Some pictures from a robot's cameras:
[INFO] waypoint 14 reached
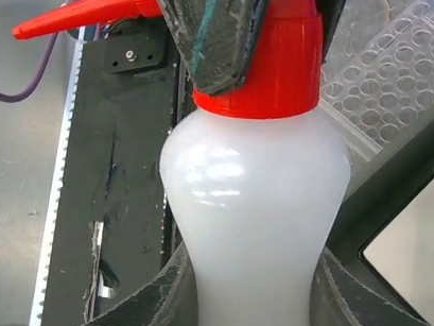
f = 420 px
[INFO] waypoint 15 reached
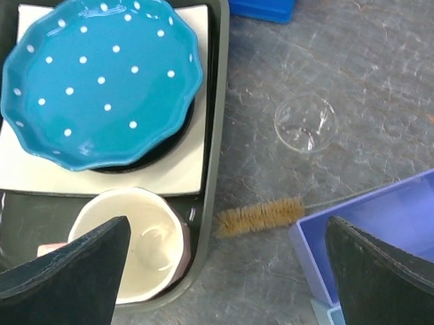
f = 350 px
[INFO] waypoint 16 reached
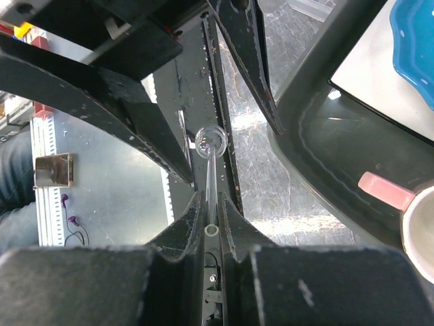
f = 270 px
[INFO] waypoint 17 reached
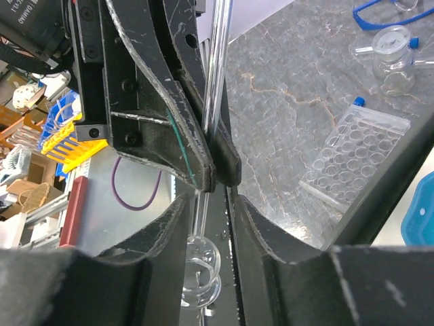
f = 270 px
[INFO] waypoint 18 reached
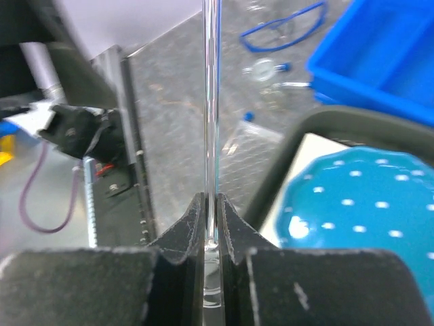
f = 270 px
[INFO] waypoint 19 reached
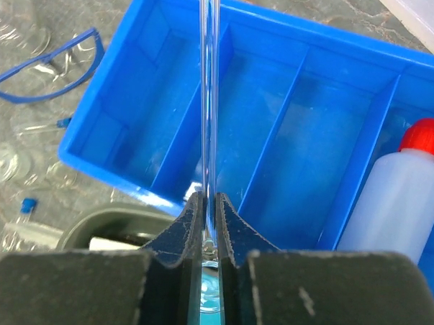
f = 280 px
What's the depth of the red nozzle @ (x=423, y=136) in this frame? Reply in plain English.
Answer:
Depth: 24.8 centimeters.
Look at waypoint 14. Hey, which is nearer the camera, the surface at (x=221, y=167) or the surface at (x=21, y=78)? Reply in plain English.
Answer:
The surface at (x=221, y=167) is the nearer one.
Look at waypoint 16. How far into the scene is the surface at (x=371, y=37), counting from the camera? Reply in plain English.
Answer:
The surface at (x=371, y=37) sits about 26.4 centimeters away.
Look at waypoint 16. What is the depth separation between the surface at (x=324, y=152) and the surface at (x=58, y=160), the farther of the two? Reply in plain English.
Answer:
Looks like 30.3 centimeters.
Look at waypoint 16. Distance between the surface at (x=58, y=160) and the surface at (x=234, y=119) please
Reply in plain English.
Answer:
That's roughly 46.4 centimeters.
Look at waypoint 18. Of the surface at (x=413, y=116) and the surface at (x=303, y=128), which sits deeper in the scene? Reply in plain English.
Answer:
The surface at (x=303, y=128) is deeper.
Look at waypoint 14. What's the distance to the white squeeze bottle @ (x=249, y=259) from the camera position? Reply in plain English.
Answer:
Close to 10.5 centimeters.
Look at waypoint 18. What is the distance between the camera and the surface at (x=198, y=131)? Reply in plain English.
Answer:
About 50.0 centimeters.
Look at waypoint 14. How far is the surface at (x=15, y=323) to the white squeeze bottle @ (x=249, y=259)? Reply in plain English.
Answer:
I'd say 35.9 centimeters.
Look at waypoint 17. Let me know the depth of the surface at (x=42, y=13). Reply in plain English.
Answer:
Roughly 17.9 centimeters.
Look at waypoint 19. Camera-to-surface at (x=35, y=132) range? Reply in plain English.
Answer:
It's 36.0 centimeters away.
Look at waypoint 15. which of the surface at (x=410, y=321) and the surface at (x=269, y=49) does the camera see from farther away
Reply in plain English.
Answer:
The surface at (x=269, y=49) is the more distant one.
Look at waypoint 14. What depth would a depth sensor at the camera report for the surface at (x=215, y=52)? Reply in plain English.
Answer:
Depth: 9.3 centimeters.
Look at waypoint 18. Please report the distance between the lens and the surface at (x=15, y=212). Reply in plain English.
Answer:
About 64.1 centimeters from the camera.
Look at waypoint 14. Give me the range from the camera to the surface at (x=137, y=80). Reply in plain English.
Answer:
Approximately 44.2 centimeters.
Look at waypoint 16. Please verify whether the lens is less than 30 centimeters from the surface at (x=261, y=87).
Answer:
yes
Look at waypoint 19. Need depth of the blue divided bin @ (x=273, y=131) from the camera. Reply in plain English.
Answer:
About 25.9 centimeters from the camera.
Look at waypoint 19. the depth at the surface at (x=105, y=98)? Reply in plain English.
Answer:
27.0 centimeters.
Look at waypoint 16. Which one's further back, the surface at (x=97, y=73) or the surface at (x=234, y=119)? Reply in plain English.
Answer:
The surface at (x=234, y=119).
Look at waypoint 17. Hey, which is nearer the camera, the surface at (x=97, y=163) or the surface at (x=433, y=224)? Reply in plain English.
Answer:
The surface at (x=433, y=224) is in front.
